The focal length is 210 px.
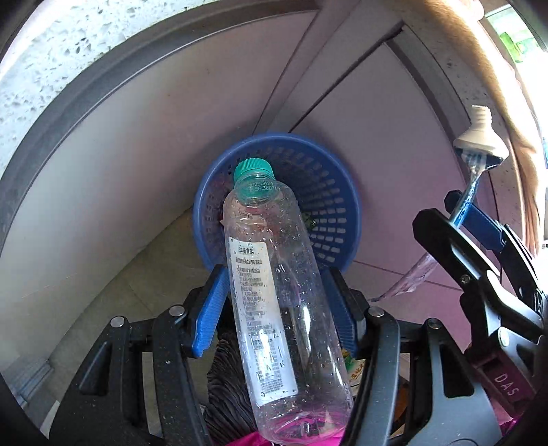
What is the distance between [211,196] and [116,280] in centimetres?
70.3

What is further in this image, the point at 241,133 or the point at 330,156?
the point at 241,133

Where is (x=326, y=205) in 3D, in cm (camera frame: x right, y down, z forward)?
(9.4, -2.2, 38.1)

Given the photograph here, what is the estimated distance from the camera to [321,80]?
0.23 m

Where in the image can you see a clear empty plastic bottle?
[274,292]

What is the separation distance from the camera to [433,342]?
0.164ft

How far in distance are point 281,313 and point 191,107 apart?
0.17 metres

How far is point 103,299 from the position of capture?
622 mm

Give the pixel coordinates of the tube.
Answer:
[480,137]

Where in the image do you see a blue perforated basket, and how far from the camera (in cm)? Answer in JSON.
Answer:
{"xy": [328, 191], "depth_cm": 36.2}

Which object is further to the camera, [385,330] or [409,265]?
[409,265]

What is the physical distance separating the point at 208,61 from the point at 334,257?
322 millimetres

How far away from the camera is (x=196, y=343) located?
62mm

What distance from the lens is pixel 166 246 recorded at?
707 mm

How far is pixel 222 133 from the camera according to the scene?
0.28m

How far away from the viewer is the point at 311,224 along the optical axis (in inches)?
17.04

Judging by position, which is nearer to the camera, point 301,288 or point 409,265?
point 301,288

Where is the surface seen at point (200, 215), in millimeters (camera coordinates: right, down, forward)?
(-97, -2, 261)

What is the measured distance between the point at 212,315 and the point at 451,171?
9.81 inches

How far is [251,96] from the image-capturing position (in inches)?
8.77
